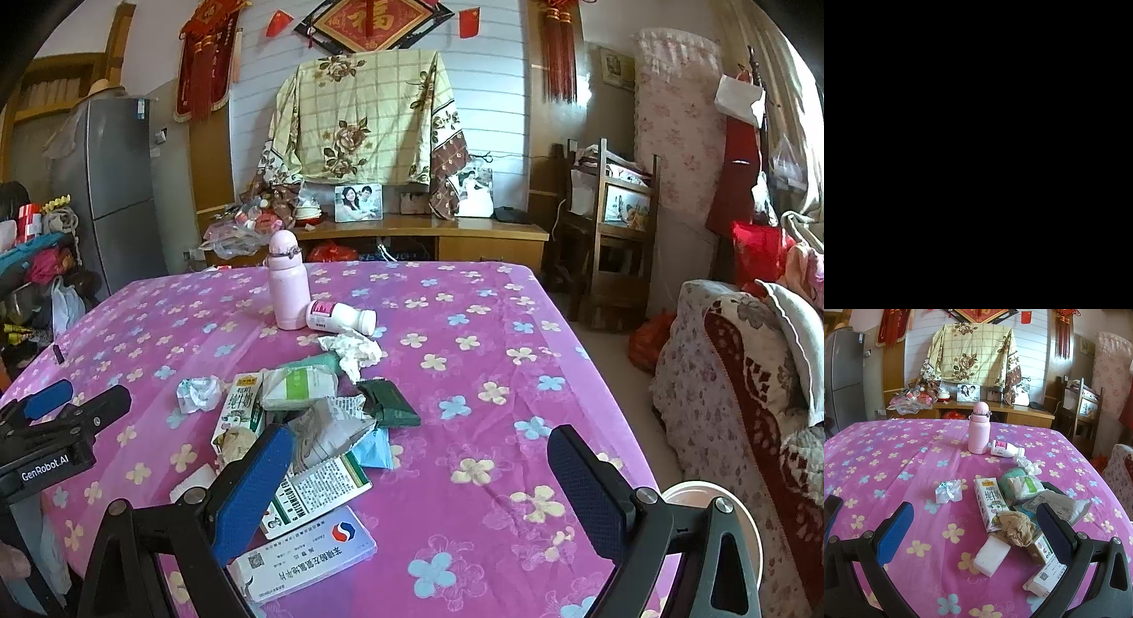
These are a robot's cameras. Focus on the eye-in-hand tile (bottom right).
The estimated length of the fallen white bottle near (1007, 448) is 4 in.
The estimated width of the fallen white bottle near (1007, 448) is 2 in.
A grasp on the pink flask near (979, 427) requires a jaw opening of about 3 in.
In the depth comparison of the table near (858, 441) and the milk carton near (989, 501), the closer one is the milk carton.
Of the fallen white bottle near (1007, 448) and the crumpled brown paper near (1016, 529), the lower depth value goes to the crumpled brown paper.
